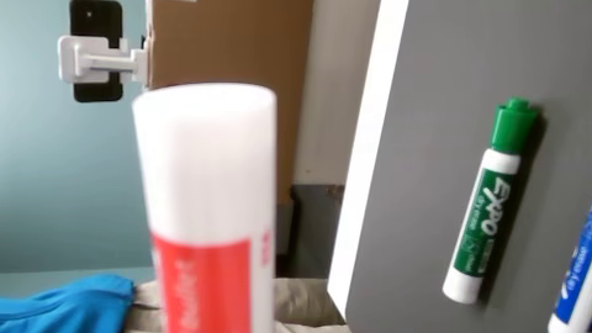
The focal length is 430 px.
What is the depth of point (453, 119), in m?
0.274
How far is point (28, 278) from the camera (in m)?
2.982
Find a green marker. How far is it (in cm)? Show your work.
Pixel: (481, 225)
Opposite edges: (456, 301), (521, 99)
Apparent span = sqrt((521 - 456)**2 + (301 - 99)**2) = 212 px
Physical span ~ 11.8 cm
Depth = focal length * physical span / apparent span = 430 * 11.8 / 212 = 23.9 cm
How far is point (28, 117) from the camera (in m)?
2.573
